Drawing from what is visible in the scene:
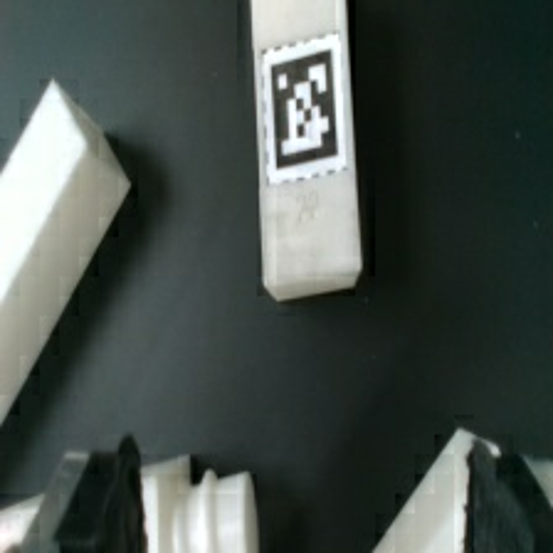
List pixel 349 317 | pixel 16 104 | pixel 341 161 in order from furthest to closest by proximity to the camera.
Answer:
pixel 16 104
pixel 349 317
pixel 341 161

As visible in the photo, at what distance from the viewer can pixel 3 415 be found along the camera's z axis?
0.156 metres

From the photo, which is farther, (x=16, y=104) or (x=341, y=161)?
(x=16, y=104)

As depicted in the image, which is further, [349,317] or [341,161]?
[349,317]

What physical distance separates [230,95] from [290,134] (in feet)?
0.151

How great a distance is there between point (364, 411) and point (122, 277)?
3.89 inches

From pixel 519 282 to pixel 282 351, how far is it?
85mm

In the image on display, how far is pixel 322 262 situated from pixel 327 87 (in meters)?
0.031

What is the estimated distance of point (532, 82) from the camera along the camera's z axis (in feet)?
0.469

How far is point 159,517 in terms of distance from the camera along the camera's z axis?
11.8 cm

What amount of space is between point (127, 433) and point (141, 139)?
6.6cm

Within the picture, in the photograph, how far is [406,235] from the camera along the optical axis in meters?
0.144

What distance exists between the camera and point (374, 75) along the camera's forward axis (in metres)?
0.151

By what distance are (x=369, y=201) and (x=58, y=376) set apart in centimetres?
12.9

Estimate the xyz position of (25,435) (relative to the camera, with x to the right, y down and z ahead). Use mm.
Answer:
(-102, 37, 156)

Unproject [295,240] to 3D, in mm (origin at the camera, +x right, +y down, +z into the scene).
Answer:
(4, -5, 118)

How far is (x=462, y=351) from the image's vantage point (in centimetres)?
13.9

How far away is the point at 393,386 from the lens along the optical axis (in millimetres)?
141

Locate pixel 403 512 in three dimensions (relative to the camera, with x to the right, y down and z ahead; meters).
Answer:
(0.042, 0.046, 0.134)

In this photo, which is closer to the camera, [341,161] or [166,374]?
[341,161]

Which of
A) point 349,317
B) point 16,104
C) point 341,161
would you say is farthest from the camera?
point 16,104

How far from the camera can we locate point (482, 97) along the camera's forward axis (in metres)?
0.145

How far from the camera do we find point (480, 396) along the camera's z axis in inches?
5.38
